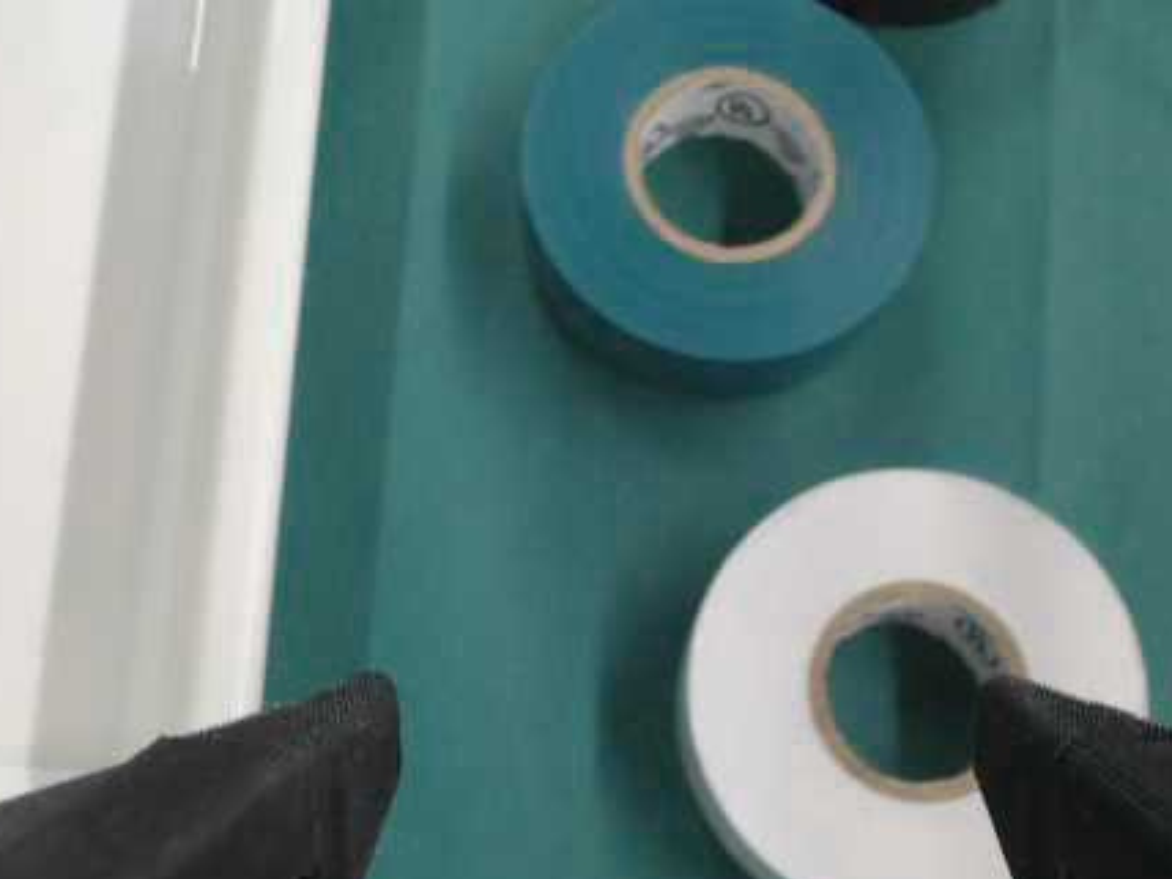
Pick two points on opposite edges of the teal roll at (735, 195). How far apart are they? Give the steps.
Real span ≈ 7.1 cm
Opposite edges: (527, 195), (932, 195)
Span in pixels = 932 − 527 = 405 px
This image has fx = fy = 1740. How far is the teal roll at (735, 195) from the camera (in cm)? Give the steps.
Depth = focal length × real span / span in pixels = 1740 × 7.1 / 405 = 30.5 cm
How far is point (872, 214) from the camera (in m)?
0.305
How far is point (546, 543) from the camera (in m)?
0.298
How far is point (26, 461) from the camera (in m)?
0.292
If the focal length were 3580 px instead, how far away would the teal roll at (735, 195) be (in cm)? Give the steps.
Depth = focal length × real span / span in pixels = 3580 × 7.1 / 405 = 62.8 cm
